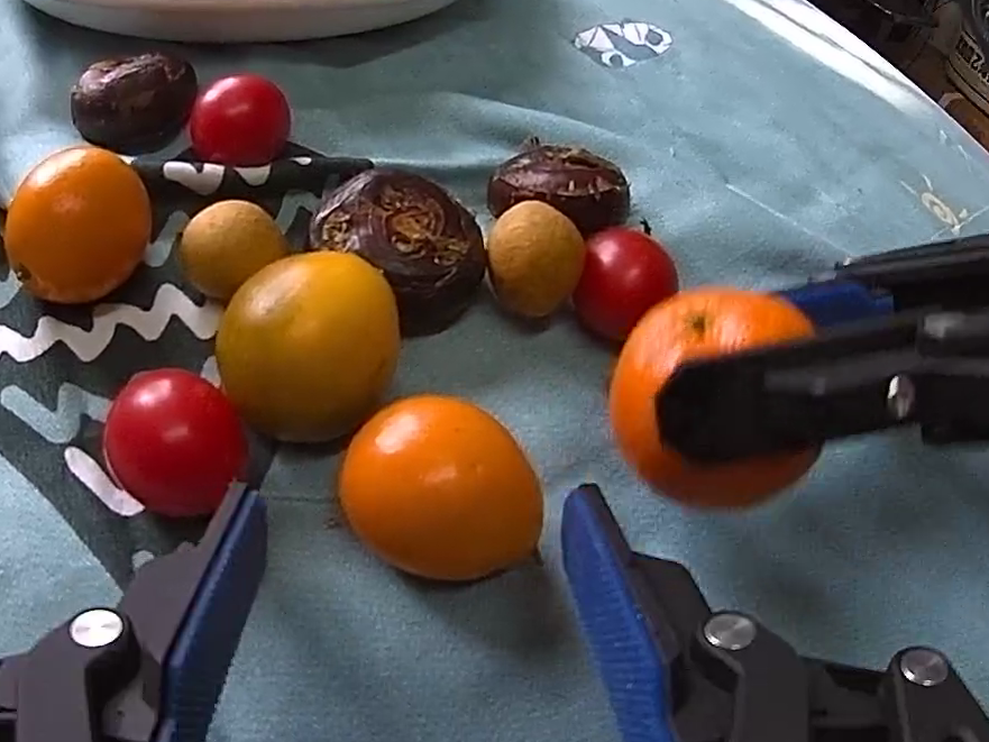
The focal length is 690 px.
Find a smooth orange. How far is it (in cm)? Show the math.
Pixel: (441, 487)
Endpoints: (337, 488), (541, 488)
Span in pixels = 541 − 337 = 204 px
True span ≈ 3.8 cm
Depth = focal length × true span / span in pixels = 690 × 3.8 / 204 = 12.9 cm
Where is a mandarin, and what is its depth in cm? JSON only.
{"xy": [716, 328], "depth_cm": 11.4}
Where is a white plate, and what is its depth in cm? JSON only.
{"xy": [189, 8], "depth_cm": 20.6}
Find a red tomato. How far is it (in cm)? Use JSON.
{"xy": [174, 442], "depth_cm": 12.4}
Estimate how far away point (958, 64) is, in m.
0.949
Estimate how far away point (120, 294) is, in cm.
17.0
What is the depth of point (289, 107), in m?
0.220
